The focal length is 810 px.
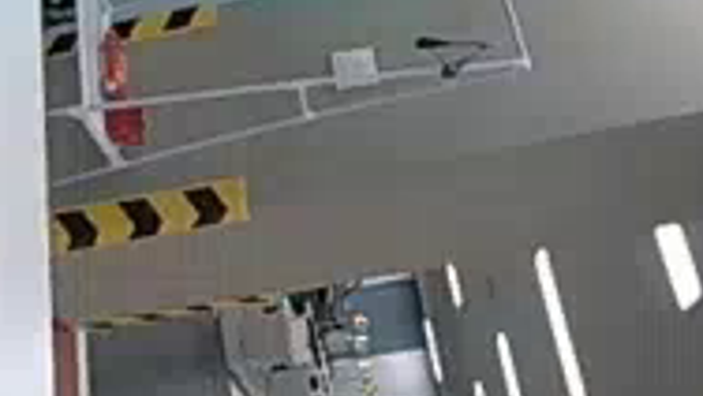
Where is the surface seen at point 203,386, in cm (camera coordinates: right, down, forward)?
(-105.4, 134.1, 560.1)

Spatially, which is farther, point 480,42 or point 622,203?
point 622,203

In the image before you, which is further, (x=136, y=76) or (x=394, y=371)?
(x=394, y=371)

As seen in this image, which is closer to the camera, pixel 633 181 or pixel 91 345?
pixel 633 181

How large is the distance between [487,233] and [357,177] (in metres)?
0.68

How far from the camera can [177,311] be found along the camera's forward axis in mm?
2913

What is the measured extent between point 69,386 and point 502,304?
632.3 centimetres

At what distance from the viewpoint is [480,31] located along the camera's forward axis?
2.42 m

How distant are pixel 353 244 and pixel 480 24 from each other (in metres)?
0.77

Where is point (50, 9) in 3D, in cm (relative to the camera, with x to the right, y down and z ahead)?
(-97.8, -61.3, 259.4)

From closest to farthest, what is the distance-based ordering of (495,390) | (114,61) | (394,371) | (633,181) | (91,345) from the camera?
1. (114,61)
2. (633,181)
3. (91,345)
4. (495,390)
5. (394,371)

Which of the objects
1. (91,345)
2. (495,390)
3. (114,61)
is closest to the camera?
(114,61)

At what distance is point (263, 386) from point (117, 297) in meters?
5.99

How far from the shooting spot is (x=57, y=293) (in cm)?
258.4

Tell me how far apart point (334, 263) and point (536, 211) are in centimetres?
66.5

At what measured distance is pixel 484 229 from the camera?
9.012 feet

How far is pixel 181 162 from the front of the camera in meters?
2.31

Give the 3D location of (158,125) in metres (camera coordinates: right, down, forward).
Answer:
(-0.566, -0.213, 2.353)

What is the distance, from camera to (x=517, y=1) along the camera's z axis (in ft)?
8.06

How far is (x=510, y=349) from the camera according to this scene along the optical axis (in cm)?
855.2

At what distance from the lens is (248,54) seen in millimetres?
2458

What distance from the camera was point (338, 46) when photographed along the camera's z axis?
2448 mm

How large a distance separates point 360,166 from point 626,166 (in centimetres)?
79.4
